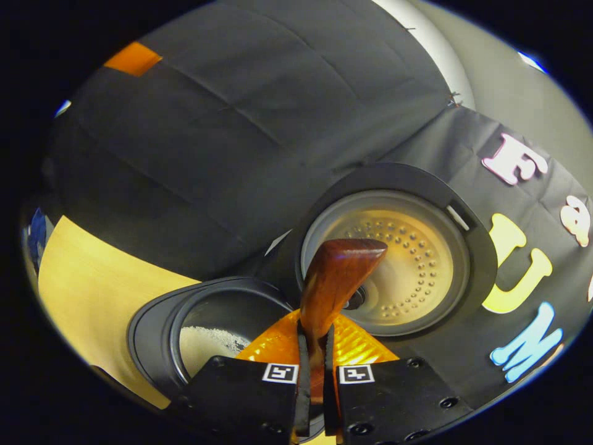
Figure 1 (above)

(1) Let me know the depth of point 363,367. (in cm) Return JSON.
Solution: {"answer_cm": 6.0}
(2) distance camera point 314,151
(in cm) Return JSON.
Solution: {"answer_cm": 86.8}
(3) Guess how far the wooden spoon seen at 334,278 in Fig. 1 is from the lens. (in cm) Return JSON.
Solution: {"answer_cm": 8.5}
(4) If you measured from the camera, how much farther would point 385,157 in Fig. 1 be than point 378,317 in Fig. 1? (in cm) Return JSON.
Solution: {"answer_cm": 69.1}
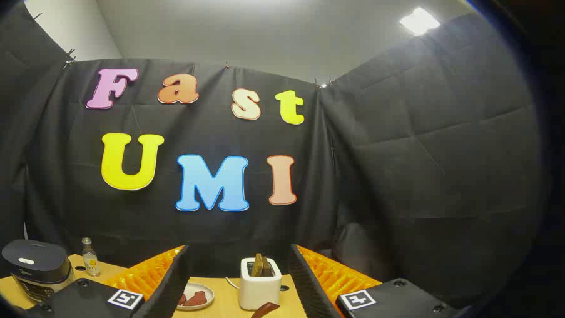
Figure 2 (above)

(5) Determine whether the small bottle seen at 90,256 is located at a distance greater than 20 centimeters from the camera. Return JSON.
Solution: {"answer": true}
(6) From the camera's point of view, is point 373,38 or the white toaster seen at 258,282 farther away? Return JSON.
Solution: {"answer": "point 373,38"}
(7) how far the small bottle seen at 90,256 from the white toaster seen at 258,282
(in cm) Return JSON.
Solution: {"answer_cm": 64.7}
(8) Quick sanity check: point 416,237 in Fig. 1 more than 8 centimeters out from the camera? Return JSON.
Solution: {"answer": true}
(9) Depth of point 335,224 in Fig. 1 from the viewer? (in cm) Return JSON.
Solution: {"answer_cm": 22.5}
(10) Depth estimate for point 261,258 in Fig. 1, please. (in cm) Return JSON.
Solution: {"answer_cm": 94.5}
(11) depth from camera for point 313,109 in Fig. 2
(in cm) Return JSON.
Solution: {"answer_cm": 134.2}
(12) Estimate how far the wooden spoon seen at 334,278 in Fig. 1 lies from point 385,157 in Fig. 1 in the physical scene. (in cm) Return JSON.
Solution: {"answer_cm": 101.7}
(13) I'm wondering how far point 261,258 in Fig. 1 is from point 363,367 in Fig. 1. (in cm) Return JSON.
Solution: {"answer_cm": 91.5}
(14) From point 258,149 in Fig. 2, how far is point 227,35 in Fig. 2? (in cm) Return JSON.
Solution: {"answer_cm": 188.8}
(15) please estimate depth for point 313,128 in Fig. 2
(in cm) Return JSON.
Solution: {"answer_cm": 126.6}
